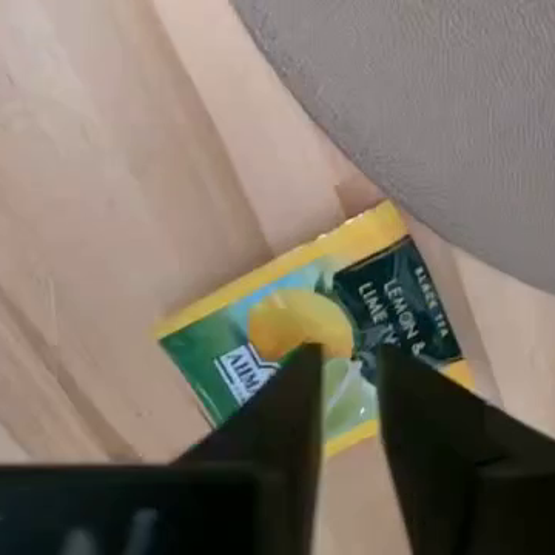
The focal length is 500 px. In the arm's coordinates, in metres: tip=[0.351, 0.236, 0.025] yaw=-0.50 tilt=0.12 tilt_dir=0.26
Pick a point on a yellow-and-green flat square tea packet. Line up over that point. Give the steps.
Yellow-and-green flat square tea packet: at (256, 332)
Going straight down, the gripper lands at: (332, 319)
Error right in the image ≈ -0.022 m
Error up in the image ≈ -0.003 m
Image right, in the arm's axes = (cos(yaw), sin(yaw)) = (cos(-0.50), sin(-0.50)) = (0.878, -0.479)
Image up, in the arm's axes = (-sin(yaw), cos(yaw)) = (0.479, 0.878)
Move = error right × image right + error up × image up = -0.022 × (0.878, -0.479) + (-0.003) × (0.479, 0.878) = (-0.021, 0.008) m
Target = tip + move = (0.351, 0.236) + (-0.021, 0.008) = (0.330, 0.244) m
Distance to move = √((-0.021)² + 0.008²) = 0.022 m
Already lined up (within 0.02 m)? 0.022 ≥ 0.02, so no
